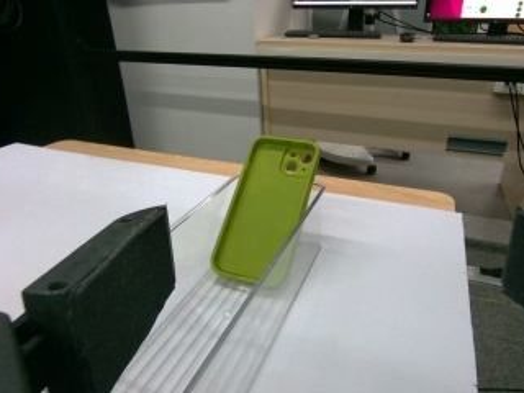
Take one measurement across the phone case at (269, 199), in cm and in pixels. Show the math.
True size ≈ 15.2 cm
Edge pixels: (241, 279), (292, 139)
Apparent size = sqrt((292 - 241)^2 + (279 - 139)^2) = 149 px
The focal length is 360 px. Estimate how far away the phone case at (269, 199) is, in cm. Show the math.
Distance from the camera = focal length * true size / apparent size = 360 * 15.2 / 149 = 36.7 cm
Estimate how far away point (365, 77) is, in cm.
141.3
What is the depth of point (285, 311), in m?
0.290
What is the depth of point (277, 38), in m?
1.515
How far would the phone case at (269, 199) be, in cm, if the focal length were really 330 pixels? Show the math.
Distance from the camera = focal length * true size / apparent size = 330 * 15.2 / 149 = 33.7 cm
